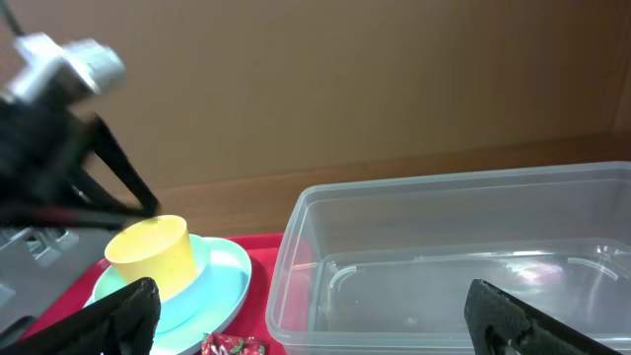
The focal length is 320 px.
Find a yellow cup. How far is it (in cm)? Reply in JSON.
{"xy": [148, 250], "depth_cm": 30.6}
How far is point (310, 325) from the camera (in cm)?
29.4
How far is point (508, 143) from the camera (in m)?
0.58
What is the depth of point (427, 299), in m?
0.31
